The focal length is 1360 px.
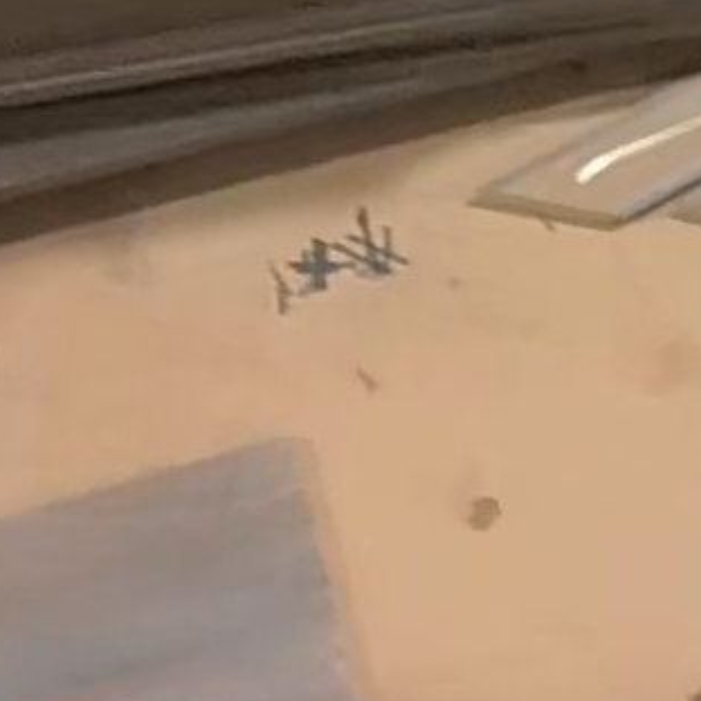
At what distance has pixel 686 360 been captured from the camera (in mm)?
519

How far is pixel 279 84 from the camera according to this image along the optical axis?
22.40 inches

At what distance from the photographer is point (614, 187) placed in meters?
0.55

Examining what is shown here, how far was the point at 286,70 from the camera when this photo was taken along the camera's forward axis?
56.6 centimetres

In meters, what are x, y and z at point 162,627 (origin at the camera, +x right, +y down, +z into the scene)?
(-0.063, 0.094, 0.483)

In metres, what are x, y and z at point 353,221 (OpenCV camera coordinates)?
(0.002, -0.054, 0.566)

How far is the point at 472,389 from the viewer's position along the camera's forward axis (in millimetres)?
521

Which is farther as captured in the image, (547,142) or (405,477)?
(547,142)

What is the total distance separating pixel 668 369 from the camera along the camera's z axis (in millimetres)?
517

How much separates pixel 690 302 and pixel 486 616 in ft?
0.49

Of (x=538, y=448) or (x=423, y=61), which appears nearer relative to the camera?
(x=538, y=448)

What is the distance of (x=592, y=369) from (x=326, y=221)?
0.422 ft

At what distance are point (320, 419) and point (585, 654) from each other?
13.1 centimetres

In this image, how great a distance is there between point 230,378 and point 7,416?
0.282 ft

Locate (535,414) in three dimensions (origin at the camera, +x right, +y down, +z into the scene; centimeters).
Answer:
(7.0, 2.4, 51.3)

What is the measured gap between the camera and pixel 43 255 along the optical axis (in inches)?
22.68

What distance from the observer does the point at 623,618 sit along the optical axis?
476 millimetres

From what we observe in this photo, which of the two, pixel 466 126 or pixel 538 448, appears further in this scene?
pixel 466 126

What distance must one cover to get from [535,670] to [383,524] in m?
0.07

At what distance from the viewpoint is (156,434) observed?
1.743 feet

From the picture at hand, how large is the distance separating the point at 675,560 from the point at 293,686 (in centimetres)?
13.9
